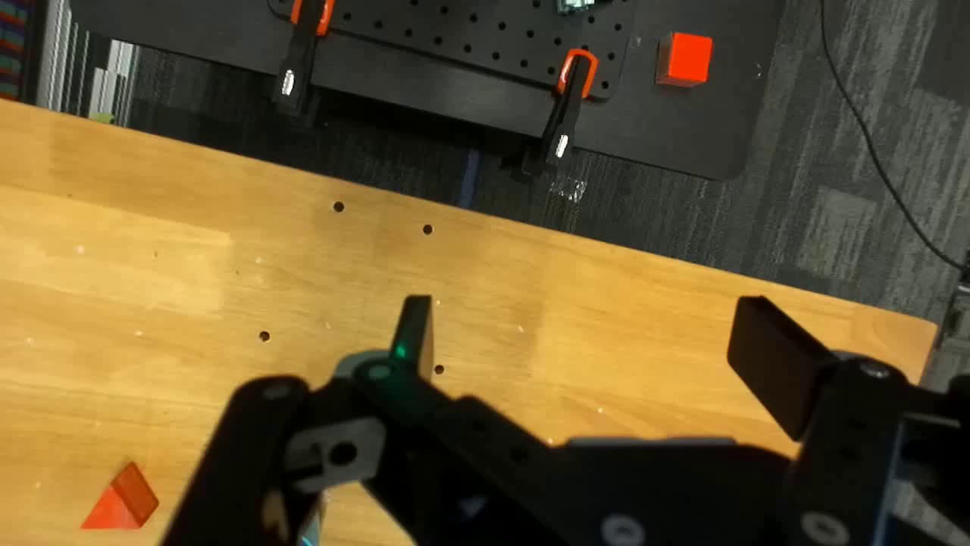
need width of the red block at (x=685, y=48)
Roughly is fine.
5 cm
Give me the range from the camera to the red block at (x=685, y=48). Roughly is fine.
50 cm
